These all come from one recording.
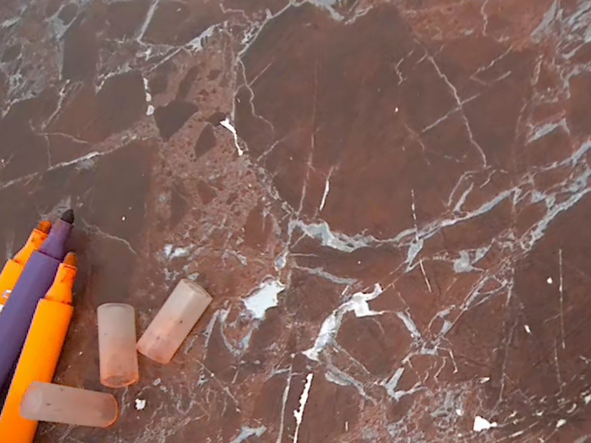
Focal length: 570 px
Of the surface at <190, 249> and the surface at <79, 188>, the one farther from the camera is the surface at <79, 188>.
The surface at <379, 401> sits two hundred sixteen millimetres from the camera.
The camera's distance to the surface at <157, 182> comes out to three hundred forty-eight millimetres.
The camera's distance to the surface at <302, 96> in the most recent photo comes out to three hundred six millimetres.
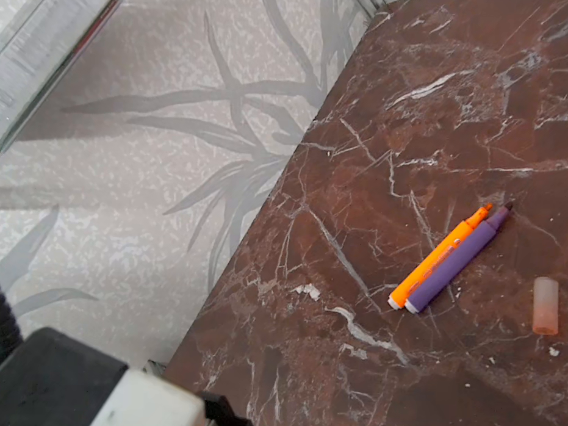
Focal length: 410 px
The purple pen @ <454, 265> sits three hundred fifty-five millimetres from the camera.
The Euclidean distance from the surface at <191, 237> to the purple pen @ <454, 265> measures four hundred seventy-two millimetres.
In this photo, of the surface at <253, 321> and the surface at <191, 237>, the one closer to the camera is the surface at <253, 321>.
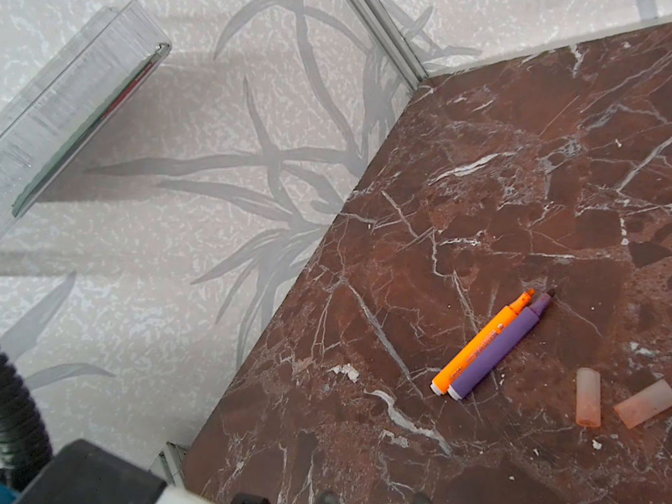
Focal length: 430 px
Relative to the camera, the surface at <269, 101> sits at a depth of seven hundred two millimetres.
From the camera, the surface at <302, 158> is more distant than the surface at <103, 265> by one hundred twenty-three millimetres.
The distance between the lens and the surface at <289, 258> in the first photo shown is two hundred seventy-one millimetres.
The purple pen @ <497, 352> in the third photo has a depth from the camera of three hundred sixty-six millimetres.
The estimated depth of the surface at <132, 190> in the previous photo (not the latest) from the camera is six hundred fifty-six millimetres.
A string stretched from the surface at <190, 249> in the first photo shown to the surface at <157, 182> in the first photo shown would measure fifty-two millimetres.
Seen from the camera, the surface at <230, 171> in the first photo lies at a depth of three hundred seventeen millimetres.
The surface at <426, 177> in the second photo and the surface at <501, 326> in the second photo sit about one hundred eighty-two millimetres from each other.
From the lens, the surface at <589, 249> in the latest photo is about three hundred sixty-seven millimetres away.
